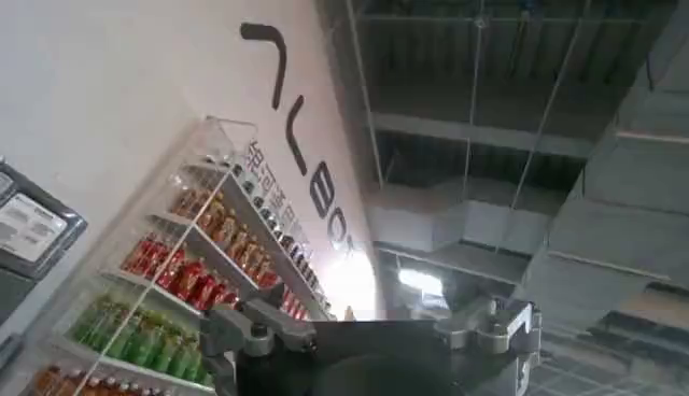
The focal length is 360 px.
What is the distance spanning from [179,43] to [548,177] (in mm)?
4383

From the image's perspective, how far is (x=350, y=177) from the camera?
15.788 ft

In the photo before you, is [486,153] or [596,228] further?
[486,153]

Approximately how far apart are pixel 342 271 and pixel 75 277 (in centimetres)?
395.2

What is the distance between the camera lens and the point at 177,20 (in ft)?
5.974

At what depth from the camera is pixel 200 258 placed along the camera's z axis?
1985mm

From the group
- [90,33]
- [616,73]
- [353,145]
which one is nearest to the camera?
[90,33]

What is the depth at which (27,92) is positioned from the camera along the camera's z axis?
129.9 centimetres

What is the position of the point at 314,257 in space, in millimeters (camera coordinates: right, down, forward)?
(-402, 624, 4244)

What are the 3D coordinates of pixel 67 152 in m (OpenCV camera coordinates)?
(-1.169, -0.219, 1.464)

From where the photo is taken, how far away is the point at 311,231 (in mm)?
3994

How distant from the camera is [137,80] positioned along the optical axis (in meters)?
1.682

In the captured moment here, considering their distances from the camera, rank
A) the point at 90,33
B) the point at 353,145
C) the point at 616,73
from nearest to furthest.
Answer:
the point at 90,33
the point at 616,73
the point at 353,145

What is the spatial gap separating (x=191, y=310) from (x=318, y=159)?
2238 mm

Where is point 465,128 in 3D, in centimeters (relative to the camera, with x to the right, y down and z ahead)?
(127.7, -83.5, 388.9)

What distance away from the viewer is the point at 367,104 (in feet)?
13.438

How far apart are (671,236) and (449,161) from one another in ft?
8.893

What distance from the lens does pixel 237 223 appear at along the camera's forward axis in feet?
7.003

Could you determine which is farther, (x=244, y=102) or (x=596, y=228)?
(x=596, y=228)

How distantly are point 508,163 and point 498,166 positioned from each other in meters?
0.147

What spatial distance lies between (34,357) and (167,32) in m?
1.589

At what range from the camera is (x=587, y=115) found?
11.080 feet
